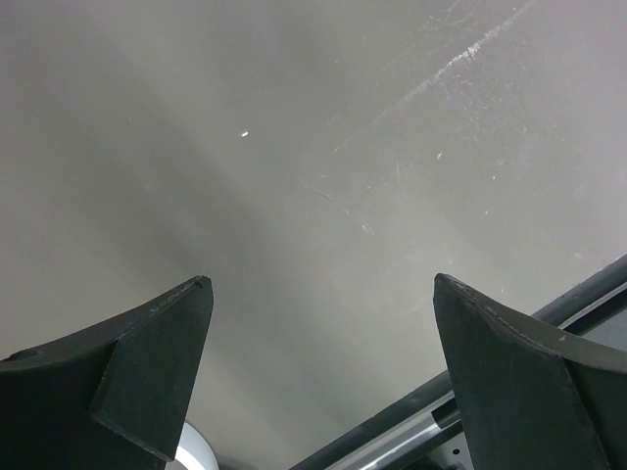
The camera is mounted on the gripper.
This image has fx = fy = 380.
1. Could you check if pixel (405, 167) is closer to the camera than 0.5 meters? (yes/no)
Yes.
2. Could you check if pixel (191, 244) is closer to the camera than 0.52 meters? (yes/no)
Yes.
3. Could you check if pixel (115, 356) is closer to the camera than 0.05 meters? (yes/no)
No.
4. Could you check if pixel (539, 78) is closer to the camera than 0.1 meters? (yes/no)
No.
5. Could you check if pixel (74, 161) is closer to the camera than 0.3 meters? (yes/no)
Yes.
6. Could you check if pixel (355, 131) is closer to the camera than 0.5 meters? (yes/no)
Yes.
